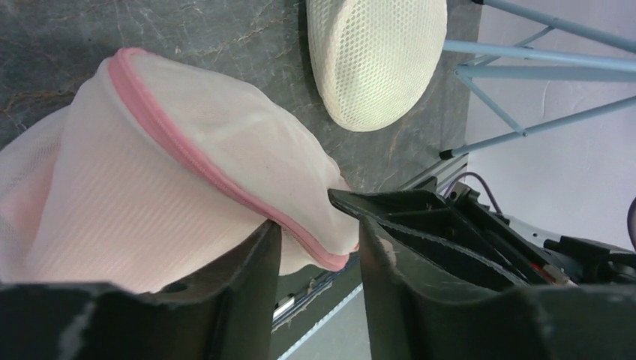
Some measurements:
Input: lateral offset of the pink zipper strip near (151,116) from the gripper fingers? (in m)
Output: 0.073 m to the left
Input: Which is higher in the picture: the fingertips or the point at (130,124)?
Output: The point at (130,124)
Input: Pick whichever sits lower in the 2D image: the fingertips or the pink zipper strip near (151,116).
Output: The fingertips
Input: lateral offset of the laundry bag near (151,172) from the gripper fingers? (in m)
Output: 0.077 m to the left
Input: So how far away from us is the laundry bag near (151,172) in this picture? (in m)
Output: Approximately 0.149 m
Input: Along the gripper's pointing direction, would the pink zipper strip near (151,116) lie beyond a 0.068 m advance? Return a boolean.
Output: False
